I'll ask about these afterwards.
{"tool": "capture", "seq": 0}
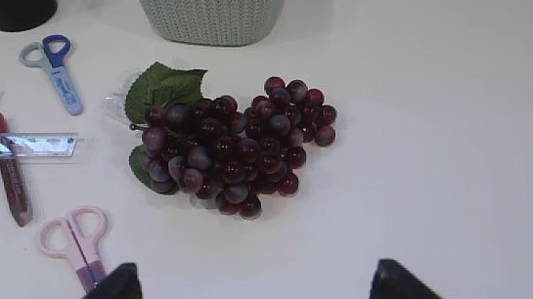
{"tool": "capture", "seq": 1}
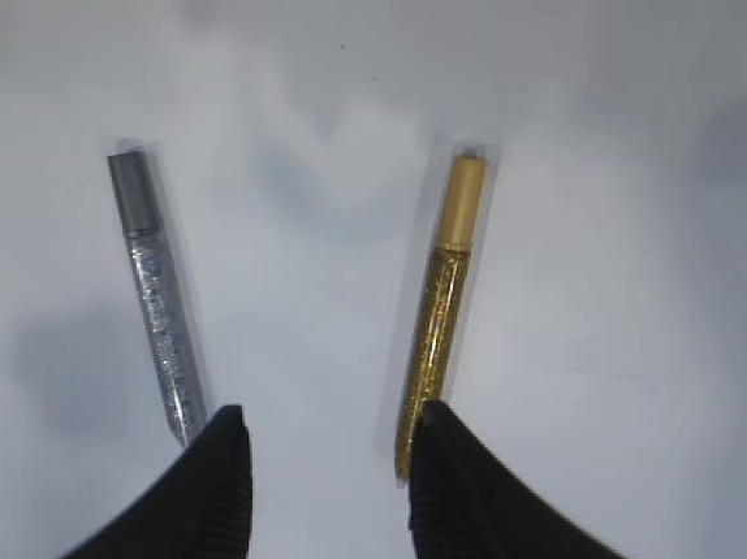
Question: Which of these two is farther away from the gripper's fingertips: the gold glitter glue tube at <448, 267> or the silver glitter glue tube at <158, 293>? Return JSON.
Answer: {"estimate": "silver glitter glue tube"}

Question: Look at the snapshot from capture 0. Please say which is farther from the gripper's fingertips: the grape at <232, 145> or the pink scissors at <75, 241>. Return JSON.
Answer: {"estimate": "pink scissors"}

